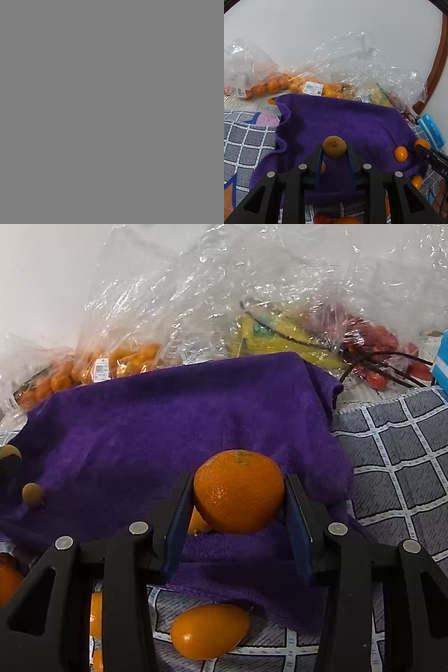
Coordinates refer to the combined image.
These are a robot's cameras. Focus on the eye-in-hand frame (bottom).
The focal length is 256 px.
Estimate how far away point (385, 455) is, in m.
0.175
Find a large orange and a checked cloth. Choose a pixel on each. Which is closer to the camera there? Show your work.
Large orange: pixel (239, 490), depth ≈ 9.8 cm
Checked cloth: pixel (420, 486), depth ≈ 14.6 cm
Compare the depths: 9.8 < 14.6
Closer to the camera: large orange
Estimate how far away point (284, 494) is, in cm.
10.7
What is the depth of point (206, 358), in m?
0.287
